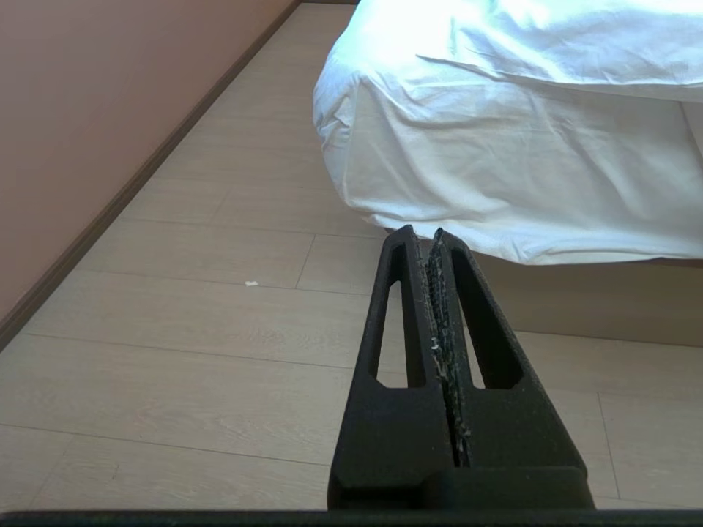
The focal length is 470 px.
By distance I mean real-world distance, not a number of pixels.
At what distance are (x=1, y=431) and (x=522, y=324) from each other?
3.326 feet

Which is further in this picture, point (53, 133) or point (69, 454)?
point (53, 133)

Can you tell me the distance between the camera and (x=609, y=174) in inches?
24.58

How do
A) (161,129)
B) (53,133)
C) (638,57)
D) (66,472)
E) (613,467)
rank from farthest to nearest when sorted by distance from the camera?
(161,129)
(53,133)
(66,472)
(613,467)
(638,57)

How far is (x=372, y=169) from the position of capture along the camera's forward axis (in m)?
0.73

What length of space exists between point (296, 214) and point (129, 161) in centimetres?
52.0

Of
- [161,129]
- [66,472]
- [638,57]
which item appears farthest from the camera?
[161,129]

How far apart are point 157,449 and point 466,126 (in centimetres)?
75.4

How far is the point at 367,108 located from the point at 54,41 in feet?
2.88

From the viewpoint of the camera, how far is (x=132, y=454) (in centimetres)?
85.5

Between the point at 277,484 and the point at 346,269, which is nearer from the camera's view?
the point at 277,484

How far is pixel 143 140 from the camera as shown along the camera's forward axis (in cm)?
146.6

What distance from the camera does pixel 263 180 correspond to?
1.46 metres

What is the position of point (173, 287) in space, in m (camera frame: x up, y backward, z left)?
(-0.056, -1.149, 0.419)

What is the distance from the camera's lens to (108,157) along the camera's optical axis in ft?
4.35

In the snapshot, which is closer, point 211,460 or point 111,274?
point 211,460

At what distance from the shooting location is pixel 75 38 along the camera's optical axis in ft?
3.89

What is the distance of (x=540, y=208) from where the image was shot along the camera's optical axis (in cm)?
69.5

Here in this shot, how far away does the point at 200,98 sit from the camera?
1.77 m

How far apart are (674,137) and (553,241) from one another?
21.0 cm

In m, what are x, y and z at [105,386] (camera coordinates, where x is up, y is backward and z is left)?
(-0.243, -0.964, 0.481)

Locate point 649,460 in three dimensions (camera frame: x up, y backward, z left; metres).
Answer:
(-0.339, -0.759, -0.512)

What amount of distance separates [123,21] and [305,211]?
718 mm
